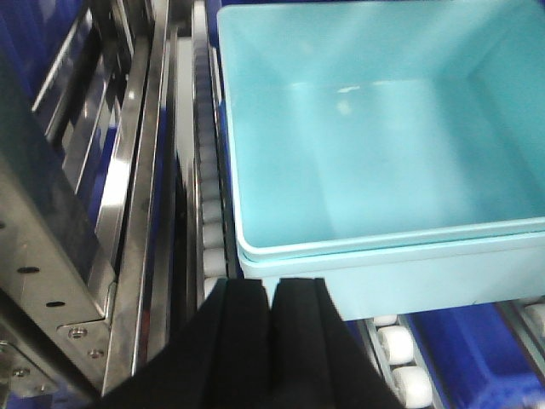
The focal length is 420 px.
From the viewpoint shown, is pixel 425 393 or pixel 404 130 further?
pixel 404 130

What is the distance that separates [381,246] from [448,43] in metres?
0.284

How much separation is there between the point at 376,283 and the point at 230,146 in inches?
5.72

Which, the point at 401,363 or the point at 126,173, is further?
the point at 126,173

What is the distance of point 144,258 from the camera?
1.273 feet

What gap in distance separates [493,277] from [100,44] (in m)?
0.725

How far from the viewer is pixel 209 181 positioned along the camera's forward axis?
0.473m

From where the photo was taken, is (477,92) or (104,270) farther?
(477,92)

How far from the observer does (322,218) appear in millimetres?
389

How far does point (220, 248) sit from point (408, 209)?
0.598ft

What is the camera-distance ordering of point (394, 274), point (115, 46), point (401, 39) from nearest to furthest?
point (394, 274) < point (401, 39) < point (115, 46)

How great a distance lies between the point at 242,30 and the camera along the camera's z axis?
0.401 m

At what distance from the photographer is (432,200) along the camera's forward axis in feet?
1.332

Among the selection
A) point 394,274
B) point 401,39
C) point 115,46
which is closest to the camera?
point 394,274

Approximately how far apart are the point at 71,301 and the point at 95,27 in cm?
61.4

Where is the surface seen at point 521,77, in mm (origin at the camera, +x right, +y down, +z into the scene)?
(258, -107, 420)

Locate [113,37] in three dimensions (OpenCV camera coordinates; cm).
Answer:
(-27.8, -27.7, 79.3)

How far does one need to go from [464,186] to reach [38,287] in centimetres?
38.0

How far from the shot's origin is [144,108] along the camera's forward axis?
1.934 feet

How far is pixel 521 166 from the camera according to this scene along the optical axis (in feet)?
1.404

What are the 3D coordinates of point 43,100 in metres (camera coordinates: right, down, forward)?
(-0.275, -0.106, 0.533)

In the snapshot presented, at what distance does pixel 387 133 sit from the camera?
0.445 meters

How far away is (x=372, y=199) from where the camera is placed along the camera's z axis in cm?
40.2
